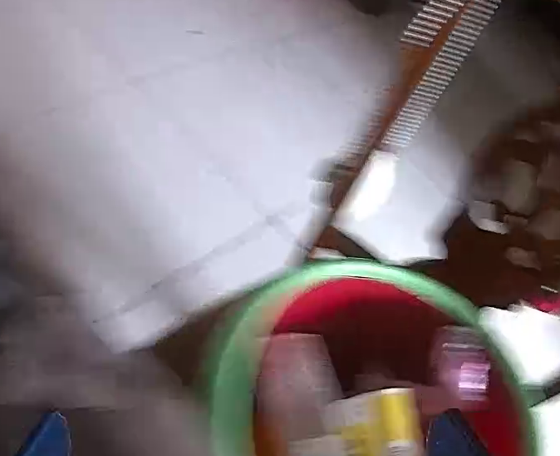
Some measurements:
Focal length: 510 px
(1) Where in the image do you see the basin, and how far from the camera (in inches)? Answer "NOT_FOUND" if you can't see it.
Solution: 233,387, 10.5 inches
